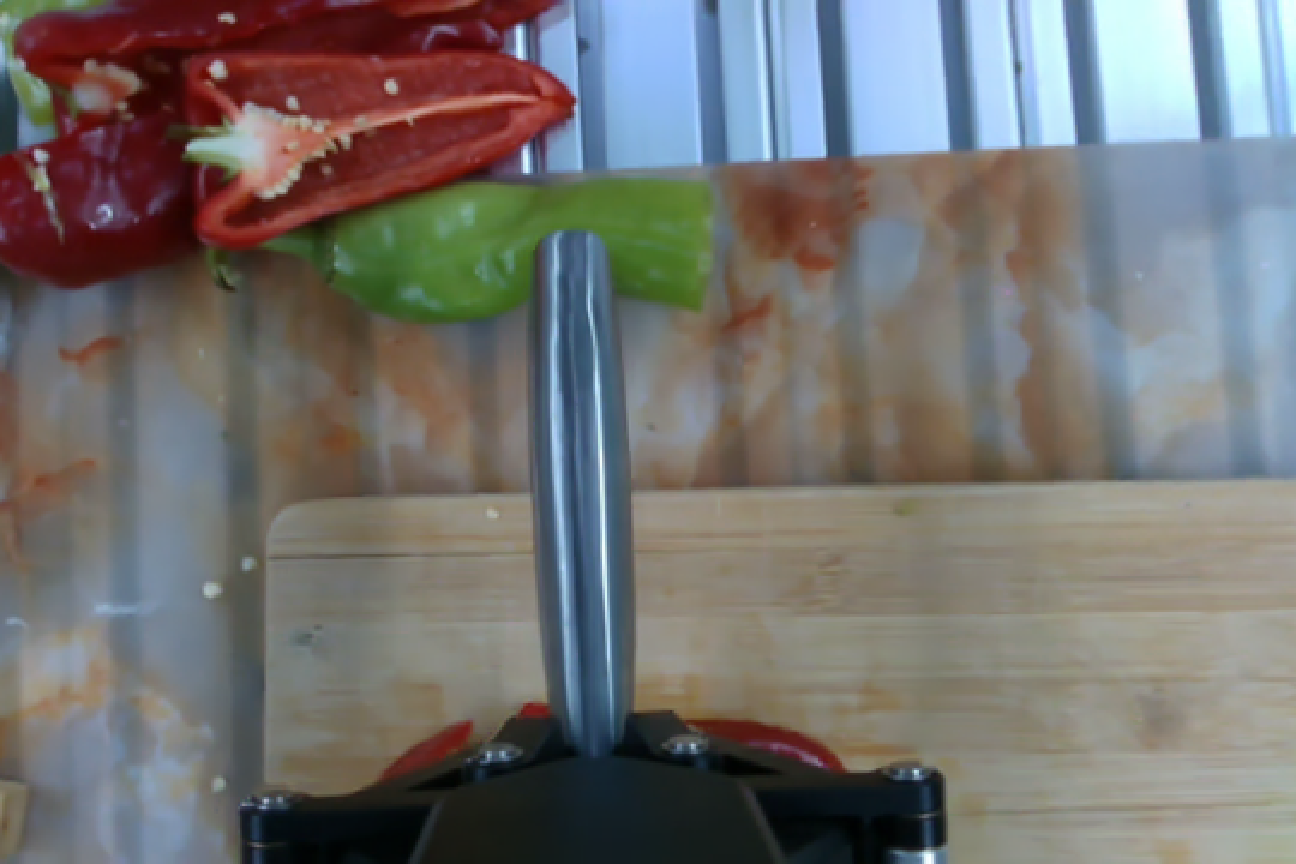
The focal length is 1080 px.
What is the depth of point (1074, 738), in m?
0.32
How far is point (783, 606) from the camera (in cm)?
33.0
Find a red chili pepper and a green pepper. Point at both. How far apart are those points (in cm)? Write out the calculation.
Red chili pepper: at (90, 193), depth ≈ 32.8 cm
Green pepper: at (426, 255), depth ≈ 33.3 cm
Offset in the image plane ≈ 10.2 cm
Depth offset = 33.3 - 32.8 = 0.5 cm
Straight-line distance = √(offset in the image plane² + depth offset²) = √(10.2² + 0.5²) = 10.2 cm
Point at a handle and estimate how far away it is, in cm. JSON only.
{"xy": [584, 565], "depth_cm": 15.6}
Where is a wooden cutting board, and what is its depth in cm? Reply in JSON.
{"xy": [1076, 639], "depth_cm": 32.5}
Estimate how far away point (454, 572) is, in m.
0.34
